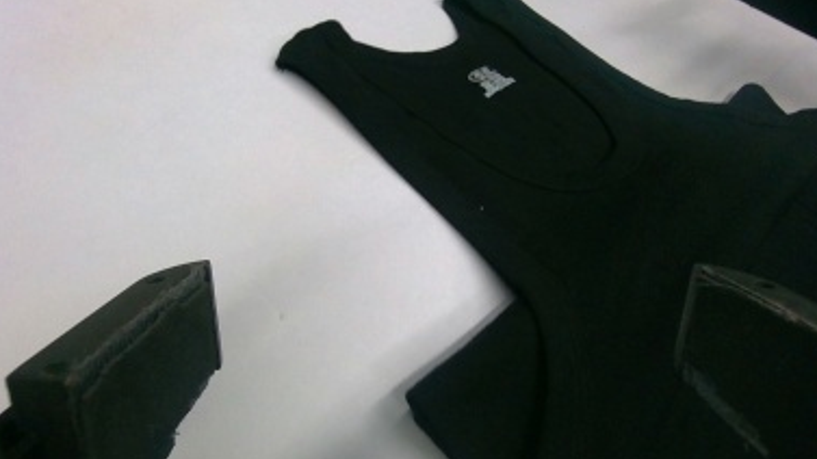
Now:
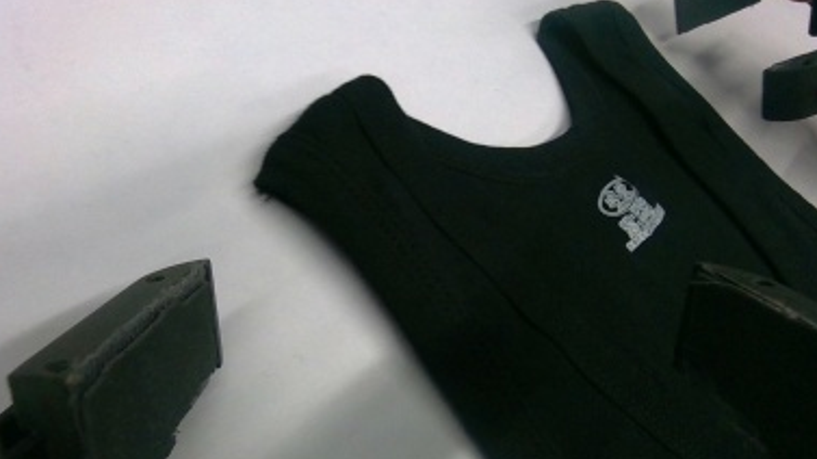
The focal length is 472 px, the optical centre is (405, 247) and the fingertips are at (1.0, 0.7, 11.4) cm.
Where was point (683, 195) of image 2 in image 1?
[531, 73]
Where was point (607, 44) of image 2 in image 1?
[486, 2]
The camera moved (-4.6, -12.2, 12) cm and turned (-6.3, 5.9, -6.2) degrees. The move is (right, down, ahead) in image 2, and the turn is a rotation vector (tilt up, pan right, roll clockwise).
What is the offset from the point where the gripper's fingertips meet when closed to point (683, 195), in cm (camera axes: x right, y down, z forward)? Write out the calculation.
In image 1: (531, 73)
Lens distortion: small
Without the rotation = (531, 73) rotated by (6.3, -5.9, 6.2) degrees = (506, 29)
Disparity in x = 506 − 683 = -177 px
Pixels from centre = 506 − 405 = 101 px
Depth = (focal length × move right − pixels from centre × move ahead) / disparity = (472 × (-4.6) − 101 × 12) / (-177) = (-2171.2 − 1212) / (-177) = -3383.2 / (-177) = 19.1 cm
Right of the camera ≈ 11.4 cm
Down from the camera ≈ -2.1 cm
Offset = (right, down, depth) − fingertips = (11.4, -2.1, 19.1) − (1.0, 0.7, 11.4) = (10.4, -2.8, 7.7) cm
Between the fingers? no
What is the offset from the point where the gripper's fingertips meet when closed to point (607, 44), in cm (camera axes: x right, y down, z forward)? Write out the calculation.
In image 1: (486, 2)
Lens distortion: small
Without the rotation = (486, 2) rotated by (6.3, -5.9, 6.2) degrees = (470, -55)
Disparity in x = 470 − 607 = -137 px
Pixels from centre = 470 − 405 = 65 px
Depth = (focal length × move right − pixels from centre × move ahead) / disparity = (472 × (-4.6) − 65 × 12) / (-137) = (-2171.2 − 780) / (-137) = -2951.2 / (-137) = 21.5 cm
Right of the camera = (x − centre x) × depth / focal length = (607 − 405) × 21.5 / 472 = 9.2 cm
Down from the camera = (y − centre y) × depth / focal length = (44 − 247) × 21.5 / 472 = -9.2 cm
Offset = (right, down, depth) − fingertips = (9.2, -9.2, 21.5) − (1.0, 0.7, 11.4) = (8.2, -9.9, 10.1) cm
Between the fingers? no
